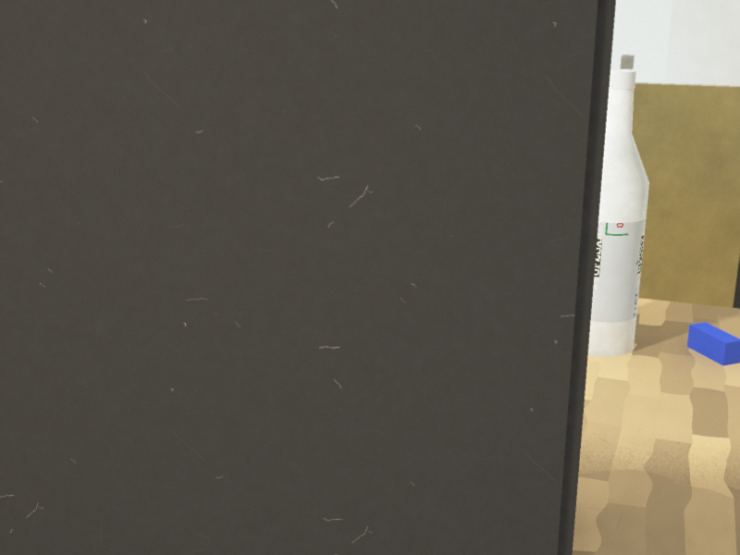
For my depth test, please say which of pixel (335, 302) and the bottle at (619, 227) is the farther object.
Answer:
The bottle at (619, 227)
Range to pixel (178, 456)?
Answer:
Roughly 328 millimeters
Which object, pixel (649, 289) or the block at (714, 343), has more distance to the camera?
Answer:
Pixel (649, 289)
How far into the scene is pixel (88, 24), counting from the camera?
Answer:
Roughly 284 millimeters
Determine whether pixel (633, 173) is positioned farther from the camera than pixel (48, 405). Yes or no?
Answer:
Yes
